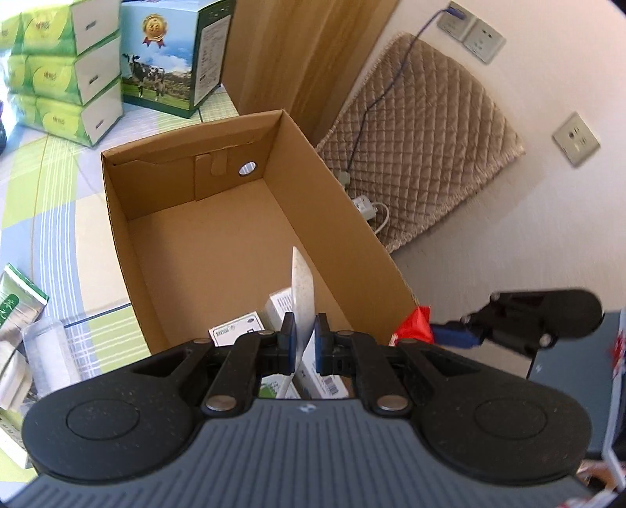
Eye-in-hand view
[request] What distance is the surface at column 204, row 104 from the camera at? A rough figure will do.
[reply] 46cm
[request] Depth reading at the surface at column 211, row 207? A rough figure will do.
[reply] 37cm
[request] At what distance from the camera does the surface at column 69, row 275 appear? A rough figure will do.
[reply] 27cm
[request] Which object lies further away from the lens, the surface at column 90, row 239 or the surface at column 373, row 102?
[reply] The surface at column 373, row 102
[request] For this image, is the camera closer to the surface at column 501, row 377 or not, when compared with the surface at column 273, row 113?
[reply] Yes
